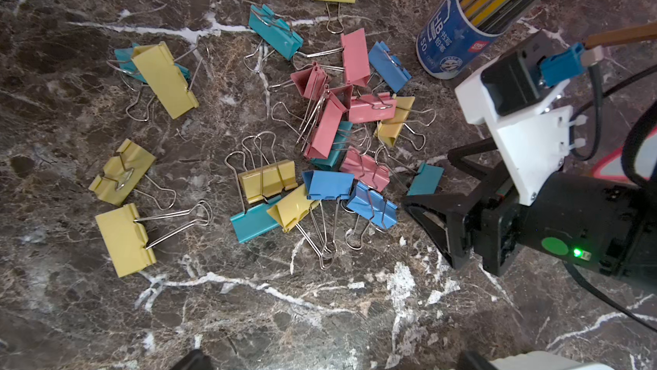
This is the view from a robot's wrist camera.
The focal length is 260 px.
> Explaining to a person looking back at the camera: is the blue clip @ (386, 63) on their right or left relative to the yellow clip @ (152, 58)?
left
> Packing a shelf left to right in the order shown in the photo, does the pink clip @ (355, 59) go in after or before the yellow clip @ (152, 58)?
after
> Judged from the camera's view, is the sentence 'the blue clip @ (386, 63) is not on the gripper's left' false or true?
true
